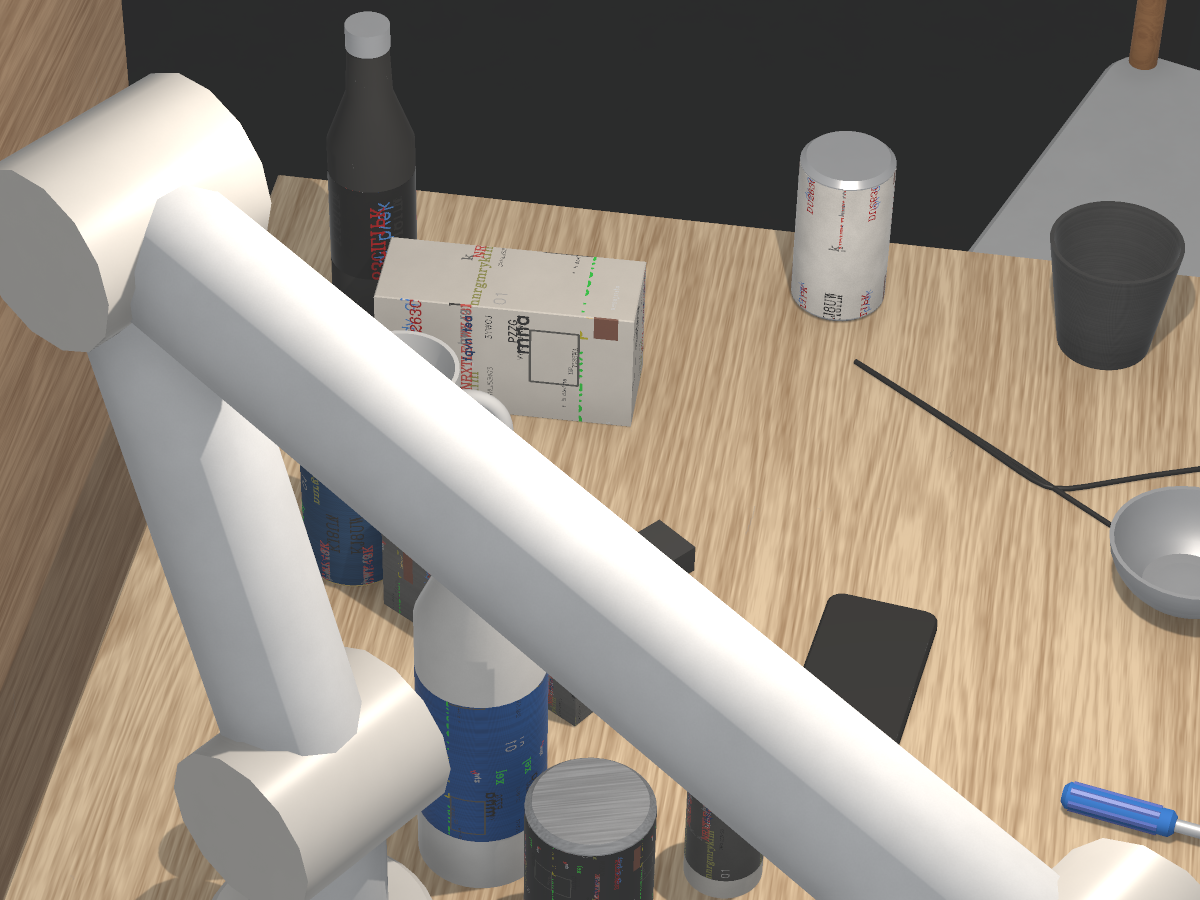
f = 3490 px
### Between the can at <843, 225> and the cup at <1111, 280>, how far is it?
0.19 m.

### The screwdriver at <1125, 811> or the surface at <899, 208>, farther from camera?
The surface at <899, 208>.

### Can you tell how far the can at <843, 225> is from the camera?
2.38 m.

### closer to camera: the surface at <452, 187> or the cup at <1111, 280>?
The cup at <1111, 280>.

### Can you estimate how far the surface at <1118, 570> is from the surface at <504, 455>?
0.70 m.

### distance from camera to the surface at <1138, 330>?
2.38 m.

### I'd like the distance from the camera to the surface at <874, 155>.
2.38 m.

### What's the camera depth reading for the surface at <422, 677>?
1.95 m.

